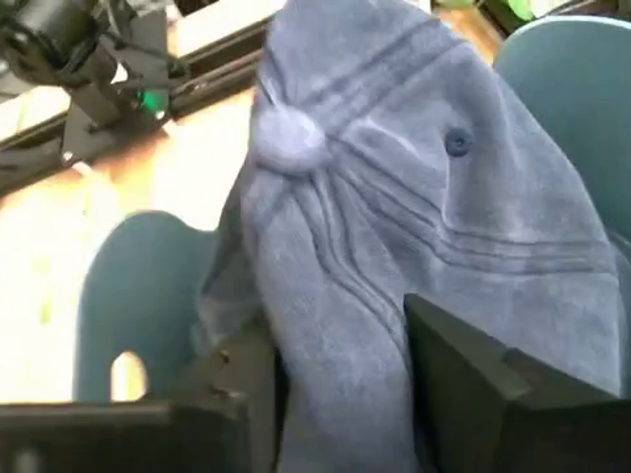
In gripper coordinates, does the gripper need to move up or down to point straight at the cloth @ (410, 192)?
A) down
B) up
B
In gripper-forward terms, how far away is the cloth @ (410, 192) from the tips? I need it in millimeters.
8 mm.
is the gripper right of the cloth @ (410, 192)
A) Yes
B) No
B
